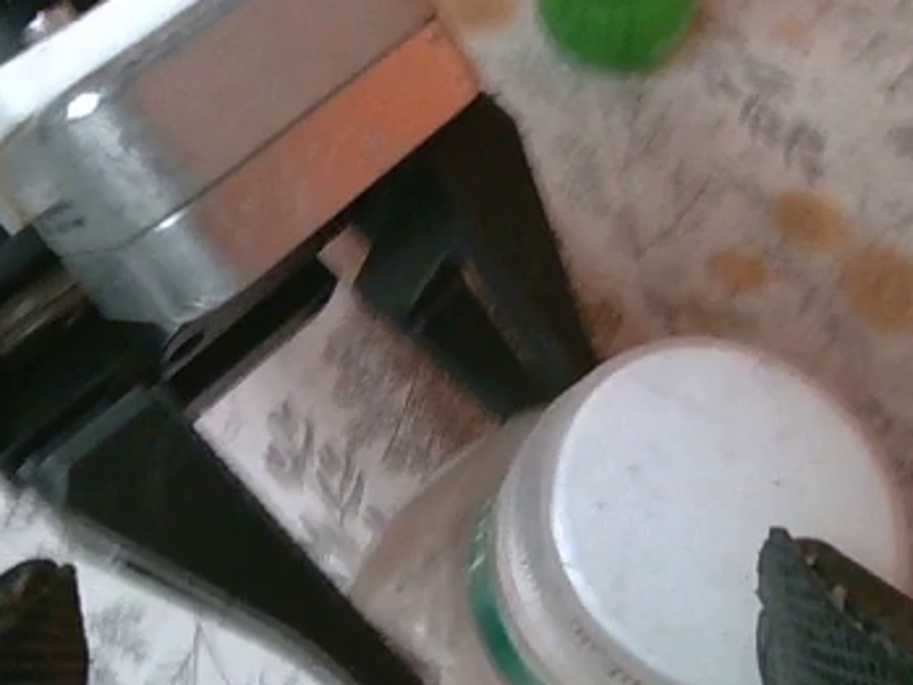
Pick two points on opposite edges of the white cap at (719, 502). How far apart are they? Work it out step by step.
Physical size ≈ 4.2 cm
Opposite edges: (544, 678), (827, 395)
Apparent size = √((827 - 544)² + (678 - 395)²) = 400 px
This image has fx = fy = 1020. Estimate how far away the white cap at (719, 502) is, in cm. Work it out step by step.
Depth = focal length · physical size / apparent size = 1020 · 4.2 / 400 = 10.7 cm
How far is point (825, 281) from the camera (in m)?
0.376
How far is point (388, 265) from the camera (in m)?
0.191
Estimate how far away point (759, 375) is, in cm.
10.7
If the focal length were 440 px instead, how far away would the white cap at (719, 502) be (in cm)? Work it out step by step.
Depth = focal length · physical size / apparent size = 440 · 4.2 / 400 = 4.6 cm
